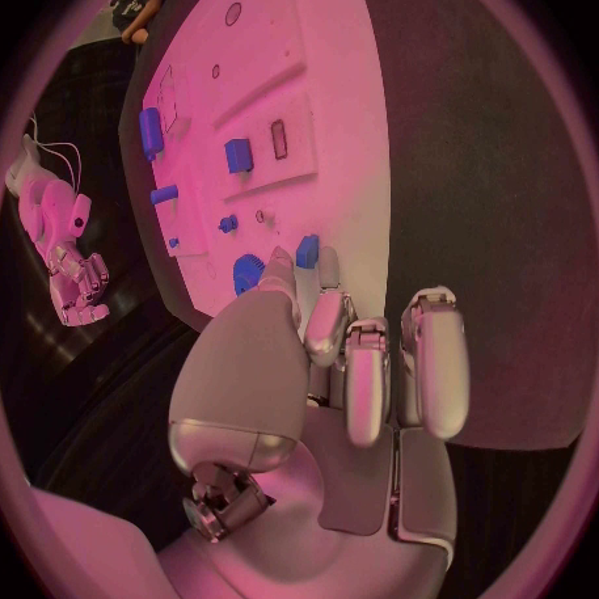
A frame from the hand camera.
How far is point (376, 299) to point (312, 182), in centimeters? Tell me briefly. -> The distance of point (376, 299) from point (312, 182) is about 9.6 cm.
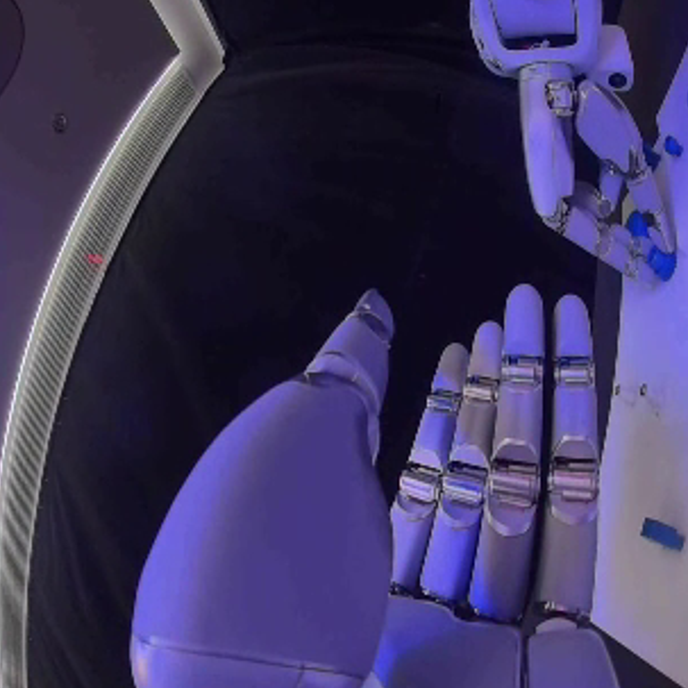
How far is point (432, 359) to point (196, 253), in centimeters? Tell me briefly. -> The distance of point (432, 359) from point (196, 253) is about 76.1 cm.
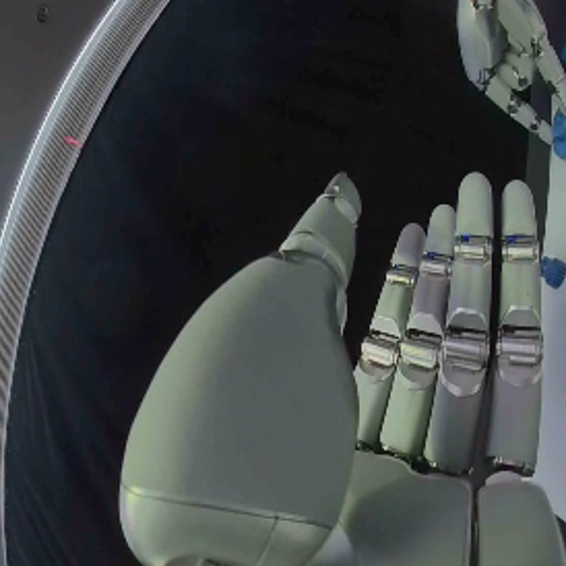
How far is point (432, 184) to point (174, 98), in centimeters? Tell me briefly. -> The distance of point (432, 184) from point (174, 98) is about 89.7 cm.
